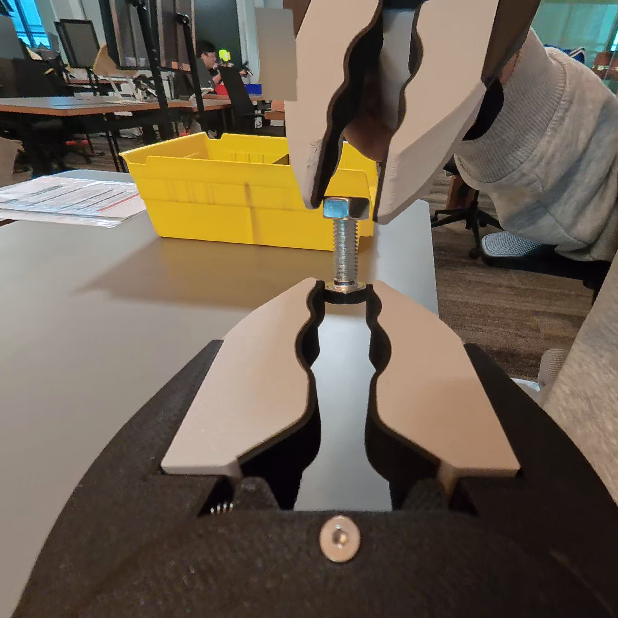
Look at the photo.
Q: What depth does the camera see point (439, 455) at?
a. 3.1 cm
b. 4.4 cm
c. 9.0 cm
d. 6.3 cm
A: d. 6.3 cm
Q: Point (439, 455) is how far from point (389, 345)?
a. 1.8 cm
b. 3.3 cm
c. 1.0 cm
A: b. 3.3 cm
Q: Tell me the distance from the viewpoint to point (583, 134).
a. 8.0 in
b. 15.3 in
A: a. 8.0 in
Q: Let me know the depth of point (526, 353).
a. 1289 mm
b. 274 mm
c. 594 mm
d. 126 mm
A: a. 1289 mm
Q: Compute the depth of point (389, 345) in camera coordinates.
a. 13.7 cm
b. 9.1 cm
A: b. 9.1 cm
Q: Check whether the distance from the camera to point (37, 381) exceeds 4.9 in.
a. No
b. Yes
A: b. Yes
